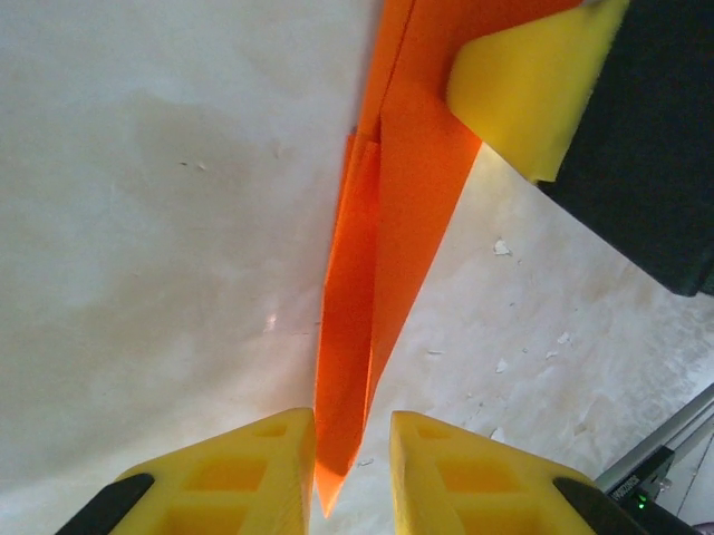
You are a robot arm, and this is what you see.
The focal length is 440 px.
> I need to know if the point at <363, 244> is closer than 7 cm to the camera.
no
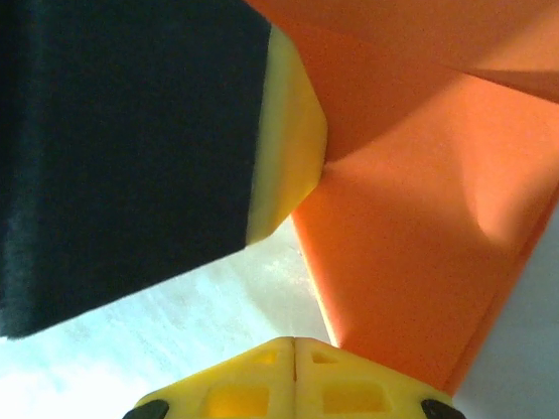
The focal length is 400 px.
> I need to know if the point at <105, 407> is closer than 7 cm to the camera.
no
